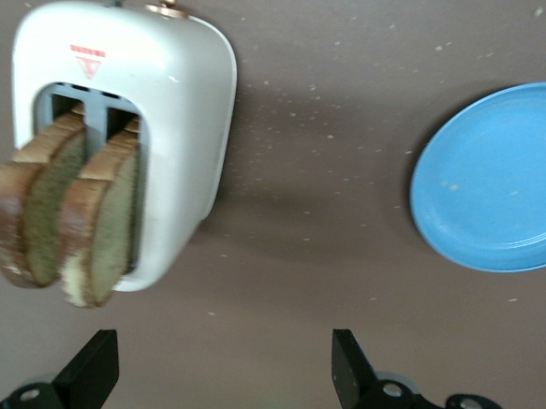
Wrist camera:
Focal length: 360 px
Side of the blue plate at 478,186 with respect to the end effector: left or right? -> right
Side of the bread slice at 28,186 with respect to the end effector: left or right? -> left
The blue plate: how far in front of the fingers, along the direction the hand points, in cm? Round it. Say it as you would aloud. -> twenty-two centimetres
How far ahead of your fingertips is the bread slice at 28,186, counting only the way the gripper faces, in cm? Round it. Say it as you would aloud. -> five centimetres
To aim at the blue plate, must I shift up or down in what my camera sees? -> up
